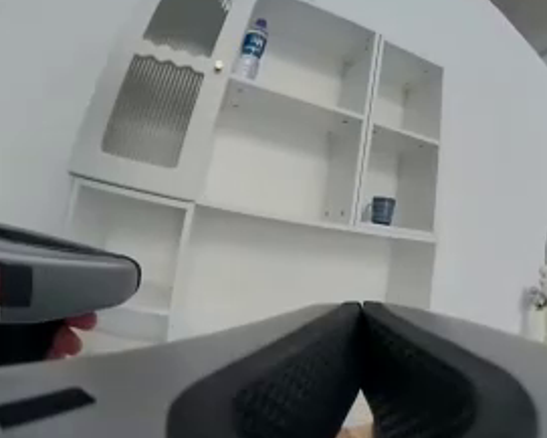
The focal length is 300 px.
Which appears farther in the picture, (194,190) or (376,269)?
(376,269)

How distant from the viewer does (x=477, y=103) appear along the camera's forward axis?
1.126 metres

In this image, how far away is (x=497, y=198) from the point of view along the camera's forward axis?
1127 mm

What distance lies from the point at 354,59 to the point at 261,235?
692 mm

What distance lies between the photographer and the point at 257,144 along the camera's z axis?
993 mm

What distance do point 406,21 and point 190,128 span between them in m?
1.074

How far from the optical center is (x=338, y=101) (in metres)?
1.036

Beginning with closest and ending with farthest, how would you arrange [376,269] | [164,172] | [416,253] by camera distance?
1. [164,172]
2. [416,253]
3. [376,269]

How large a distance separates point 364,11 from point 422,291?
3.675 ft

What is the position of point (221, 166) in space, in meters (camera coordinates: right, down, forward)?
(-0.167, -0.161, 0.976)

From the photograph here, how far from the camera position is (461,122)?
1101 mm

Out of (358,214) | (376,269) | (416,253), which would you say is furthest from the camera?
(376,269)

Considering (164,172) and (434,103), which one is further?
(434,103)

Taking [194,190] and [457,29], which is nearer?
[194,190]

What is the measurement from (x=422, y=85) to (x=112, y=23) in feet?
3.621

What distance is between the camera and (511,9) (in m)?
3.252

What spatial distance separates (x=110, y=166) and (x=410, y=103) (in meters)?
1.016

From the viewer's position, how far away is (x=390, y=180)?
1.073 metres

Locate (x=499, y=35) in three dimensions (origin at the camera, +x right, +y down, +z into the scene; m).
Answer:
(1.236, -1.027, 1.192)

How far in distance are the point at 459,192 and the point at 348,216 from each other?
62.2cm

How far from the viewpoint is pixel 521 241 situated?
3.790ft

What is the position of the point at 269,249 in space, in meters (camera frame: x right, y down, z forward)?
(-0.014, 0.098, 1.019)

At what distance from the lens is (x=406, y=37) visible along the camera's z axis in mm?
1070
